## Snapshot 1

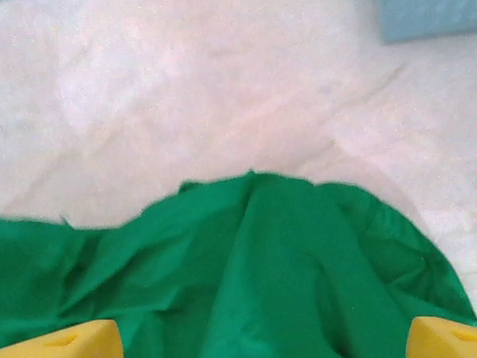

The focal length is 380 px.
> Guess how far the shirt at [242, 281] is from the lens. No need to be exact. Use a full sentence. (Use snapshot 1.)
Looking through the camera, the shirt at [242, 281] is about 27 cm away.
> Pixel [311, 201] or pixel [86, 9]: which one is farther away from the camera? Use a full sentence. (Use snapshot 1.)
Given pixel [311, 201] and pixel [86, 9], the farther one from the lens is pixel [86, 9].
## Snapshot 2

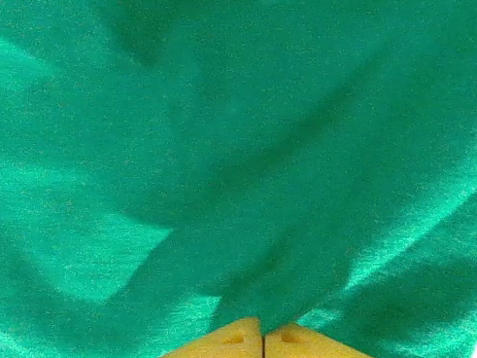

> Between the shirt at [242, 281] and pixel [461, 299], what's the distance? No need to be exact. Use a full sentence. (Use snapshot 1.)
The distance from the shirt at [242, 281] to pixel [461, 299] is 15 cm.
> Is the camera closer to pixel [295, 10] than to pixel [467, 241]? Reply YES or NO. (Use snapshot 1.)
NO
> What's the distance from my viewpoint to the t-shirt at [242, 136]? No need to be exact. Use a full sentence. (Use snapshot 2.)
The distance between the camera and the t-shirt at [242, 136] comes out to 9 cm.
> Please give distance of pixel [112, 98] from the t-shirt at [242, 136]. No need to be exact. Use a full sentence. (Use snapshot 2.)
A straight line from pixel [112, 98] to the t-shirt at [242, 136] would be 3 cm long.
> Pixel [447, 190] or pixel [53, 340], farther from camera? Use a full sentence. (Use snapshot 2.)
Measured from the camera, the farther of pixel [447, 190] and pixel [53, 340] is pixel [53, 340].
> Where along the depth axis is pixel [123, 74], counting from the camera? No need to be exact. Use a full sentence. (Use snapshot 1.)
The camera is separated from pixel [123, 74] by 43 cm.
